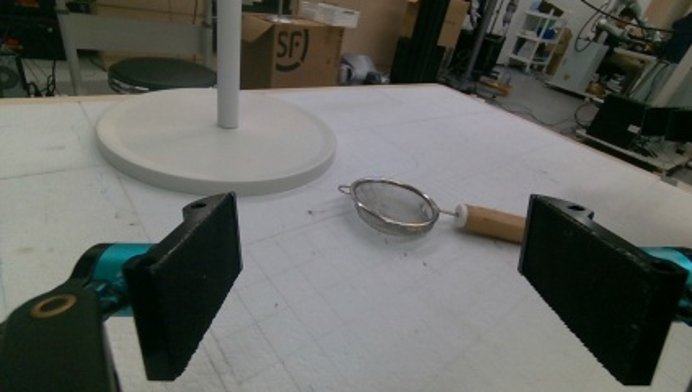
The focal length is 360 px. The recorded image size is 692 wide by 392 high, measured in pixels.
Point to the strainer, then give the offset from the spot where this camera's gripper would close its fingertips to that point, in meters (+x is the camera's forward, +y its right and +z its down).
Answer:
[394,204], offset (0.182, 0.030, 0.000)

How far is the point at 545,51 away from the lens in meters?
4.880

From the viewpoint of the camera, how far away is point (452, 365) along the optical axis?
17.8cm

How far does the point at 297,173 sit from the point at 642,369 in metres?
0.246

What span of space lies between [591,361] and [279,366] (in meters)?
0.172

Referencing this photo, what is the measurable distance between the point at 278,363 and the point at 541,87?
5.106 m

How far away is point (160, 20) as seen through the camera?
5.737 feet

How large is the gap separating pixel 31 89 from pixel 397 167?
5.949 feet

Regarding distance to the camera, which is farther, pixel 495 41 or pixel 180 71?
pixel 495 41

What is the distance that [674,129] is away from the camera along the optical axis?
27.9 cm

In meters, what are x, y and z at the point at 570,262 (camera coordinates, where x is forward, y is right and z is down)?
(0.082, 0.052, 0.015)

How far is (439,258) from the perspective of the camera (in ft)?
0.813

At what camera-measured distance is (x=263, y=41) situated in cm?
163.9

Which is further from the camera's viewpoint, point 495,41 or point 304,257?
point 495,41

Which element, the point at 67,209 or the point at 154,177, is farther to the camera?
the point at 154,177

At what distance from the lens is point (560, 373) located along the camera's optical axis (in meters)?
0.187

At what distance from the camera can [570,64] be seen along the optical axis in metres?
4.430

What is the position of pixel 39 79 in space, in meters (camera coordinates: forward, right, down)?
(1.777, -1.548, -0.590)
